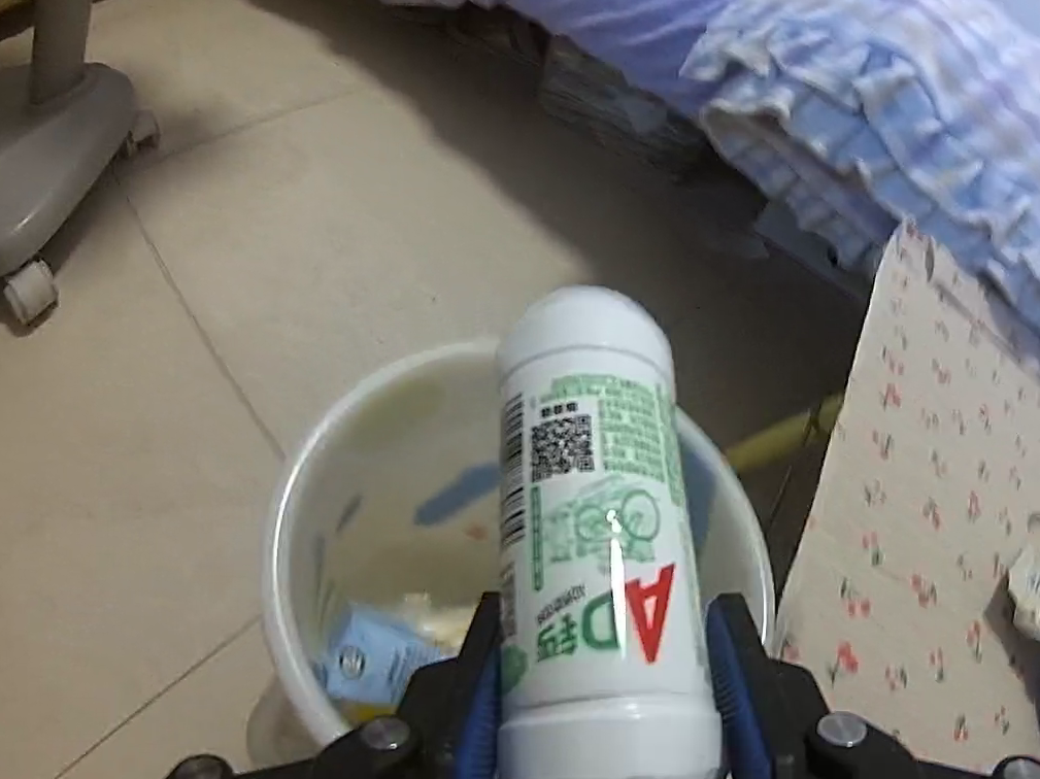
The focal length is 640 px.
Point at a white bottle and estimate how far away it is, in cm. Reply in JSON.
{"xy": [599, 546], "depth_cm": 9.3}
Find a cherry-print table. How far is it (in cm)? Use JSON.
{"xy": [927, 528], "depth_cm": 28.0}
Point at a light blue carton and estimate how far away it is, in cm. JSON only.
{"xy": [378, 654], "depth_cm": 22.8}
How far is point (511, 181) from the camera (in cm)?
77.3
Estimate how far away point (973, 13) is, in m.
0.391
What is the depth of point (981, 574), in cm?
28.1
